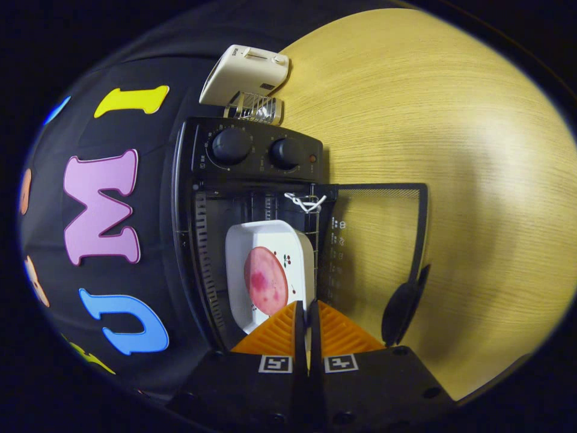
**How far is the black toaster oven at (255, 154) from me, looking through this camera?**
18.5 cm

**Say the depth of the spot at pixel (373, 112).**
19.0 cm

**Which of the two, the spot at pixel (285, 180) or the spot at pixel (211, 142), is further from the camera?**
the spot at pixel (285, 180)

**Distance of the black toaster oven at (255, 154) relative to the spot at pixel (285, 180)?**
4.7 cm

